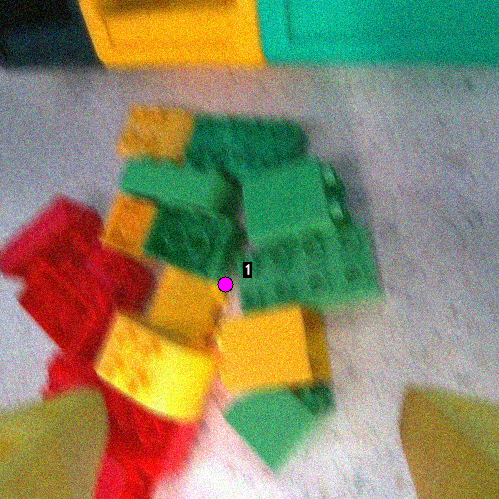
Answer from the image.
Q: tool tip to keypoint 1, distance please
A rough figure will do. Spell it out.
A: twelve centimetres
